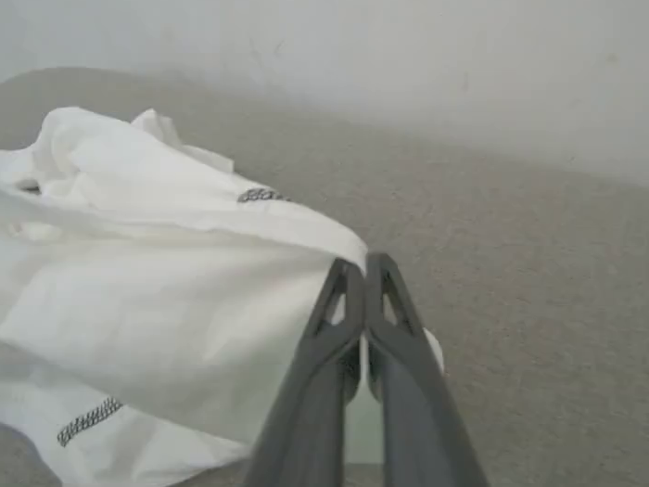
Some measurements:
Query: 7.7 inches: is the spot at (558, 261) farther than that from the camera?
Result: yes
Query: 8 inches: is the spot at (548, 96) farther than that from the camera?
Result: yes
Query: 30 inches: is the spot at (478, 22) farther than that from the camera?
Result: no
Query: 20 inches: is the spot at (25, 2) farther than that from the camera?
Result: yes
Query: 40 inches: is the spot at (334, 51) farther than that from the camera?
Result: no
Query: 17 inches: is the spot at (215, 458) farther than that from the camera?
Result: no
